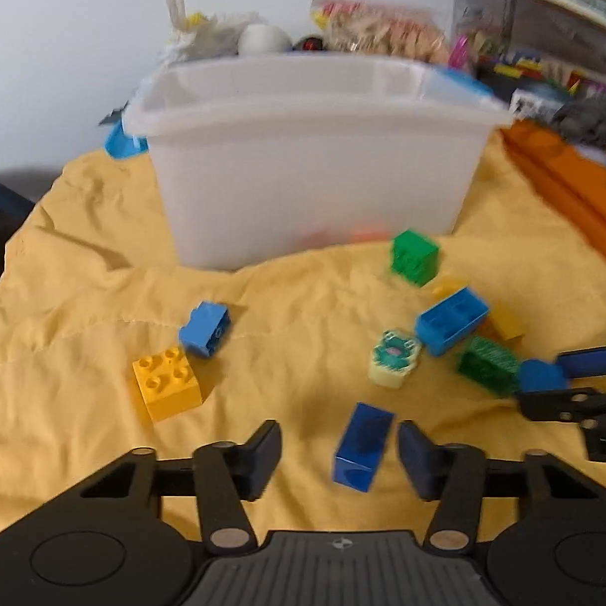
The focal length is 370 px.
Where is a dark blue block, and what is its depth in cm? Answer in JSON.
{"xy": [363, 451], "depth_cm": 15.1}
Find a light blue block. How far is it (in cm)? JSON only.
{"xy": [204, 327], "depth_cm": 20.4}
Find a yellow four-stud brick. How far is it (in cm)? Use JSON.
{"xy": [166, 382], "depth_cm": 17.4}
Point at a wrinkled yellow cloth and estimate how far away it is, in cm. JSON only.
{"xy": [65, 310], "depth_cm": 21.3}
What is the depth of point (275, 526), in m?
0.152
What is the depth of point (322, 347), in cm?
21.9
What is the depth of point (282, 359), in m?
0.211
